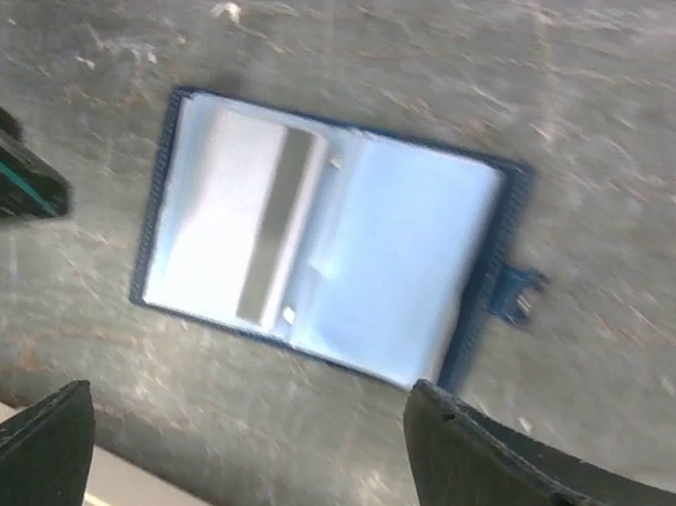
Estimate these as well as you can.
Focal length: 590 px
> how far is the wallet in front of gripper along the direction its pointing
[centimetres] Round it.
roughly 11 cm
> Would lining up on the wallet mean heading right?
yes
